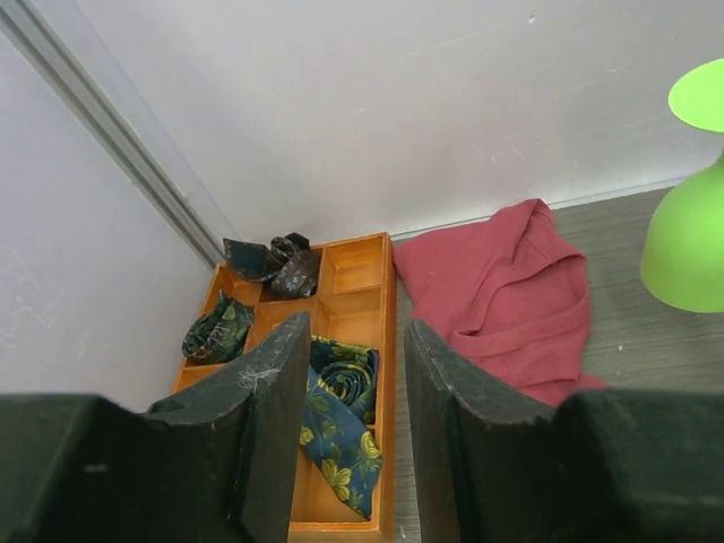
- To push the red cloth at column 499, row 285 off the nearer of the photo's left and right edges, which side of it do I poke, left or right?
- Left
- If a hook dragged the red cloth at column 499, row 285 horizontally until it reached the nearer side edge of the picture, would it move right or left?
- Right
